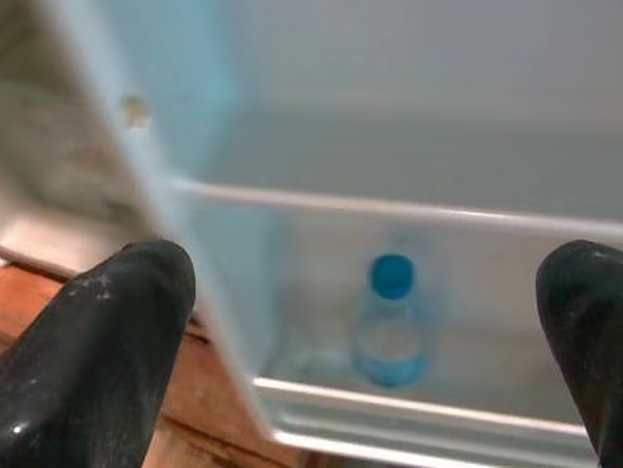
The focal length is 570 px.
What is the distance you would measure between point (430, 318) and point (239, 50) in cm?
26.7

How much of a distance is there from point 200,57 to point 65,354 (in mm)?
221

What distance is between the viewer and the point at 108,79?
22.8 centimetres

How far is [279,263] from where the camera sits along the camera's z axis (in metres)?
0.411

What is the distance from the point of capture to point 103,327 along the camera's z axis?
0.230 feet

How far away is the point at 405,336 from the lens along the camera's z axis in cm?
45.8

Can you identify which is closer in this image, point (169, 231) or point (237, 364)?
point (169, 231)

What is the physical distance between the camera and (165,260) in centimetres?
9.4

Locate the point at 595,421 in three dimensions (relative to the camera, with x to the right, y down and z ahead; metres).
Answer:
(0.042, 0.027, 0.081)

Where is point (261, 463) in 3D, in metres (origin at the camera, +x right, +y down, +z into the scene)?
(-0.061, 0.284, 0.702)

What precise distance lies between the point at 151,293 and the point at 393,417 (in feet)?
1.337

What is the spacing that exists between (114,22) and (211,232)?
5.08 inches

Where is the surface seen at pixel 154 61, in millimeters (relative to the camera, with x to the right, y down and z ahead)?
(-65, -72, 241)

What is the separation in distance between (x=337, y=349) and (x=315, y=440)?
0.102 metres

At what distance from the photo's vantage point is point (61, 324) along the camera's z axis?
0.228 feet

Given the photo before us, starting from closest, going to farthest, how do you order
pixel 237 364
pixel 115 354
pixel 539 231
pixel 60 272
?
1. pixel 115 354
2. pixel 539 231
3. pixel 237 364
4. pixel 60 272

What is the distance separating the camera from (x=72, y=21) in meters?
0.209

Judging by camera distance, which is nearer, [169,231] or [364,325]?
[169,231]

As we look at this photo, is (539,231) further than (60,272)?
No

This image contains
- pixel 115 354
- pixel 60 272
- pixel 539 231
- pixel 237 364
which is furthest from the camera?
pixel 60 272

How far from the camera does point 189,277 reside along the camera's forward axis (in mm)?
101

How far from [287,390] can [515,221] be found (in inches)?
10.41

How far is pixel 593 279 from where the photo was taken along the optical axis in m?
0.083
